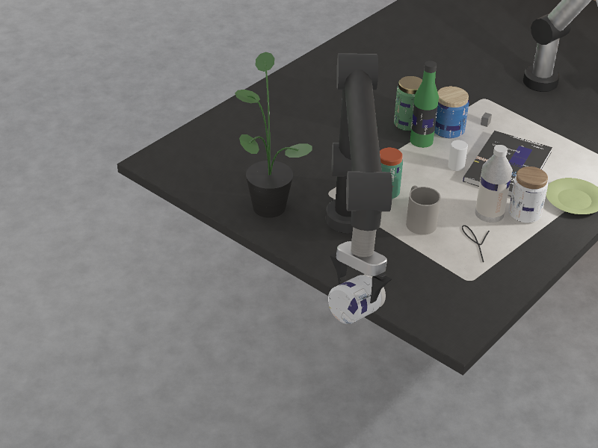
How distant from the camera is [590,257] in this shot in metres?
3.710

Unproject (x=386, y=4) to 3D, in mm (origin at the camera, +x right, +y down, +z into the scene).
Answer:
(413, -1045, 5102)

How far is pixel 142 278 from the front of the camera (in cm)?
357.4

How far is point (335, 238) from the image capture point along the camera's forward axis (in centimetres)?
247.8

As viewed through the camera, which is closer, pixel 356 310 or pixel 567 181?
pixel 356 310

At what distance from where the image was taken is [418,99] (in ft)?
8.814

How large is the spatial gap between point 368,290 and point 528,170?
1.968 feet

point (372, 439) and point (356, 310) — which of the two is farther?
point (372, 439)

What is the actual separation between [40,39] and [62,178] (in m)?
1.046

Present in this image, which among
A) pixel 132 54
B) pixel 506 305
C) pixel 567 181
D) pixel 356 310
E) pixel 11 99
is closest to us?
pixel 356 310

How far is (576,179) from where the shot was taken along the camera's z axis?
2652 millimetres

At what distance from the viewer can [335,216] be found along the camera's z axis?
248.6cm

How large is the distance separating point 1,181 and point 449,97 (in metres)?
1.922

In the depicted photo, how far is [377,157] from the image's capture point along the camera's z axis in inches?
81.98

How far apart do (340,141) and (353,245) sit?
1.158ft

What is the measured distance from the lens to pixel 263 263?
3.646m

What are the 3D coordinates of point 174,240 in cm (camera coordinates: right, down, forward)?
(-43.1, 5.8, 372.6)
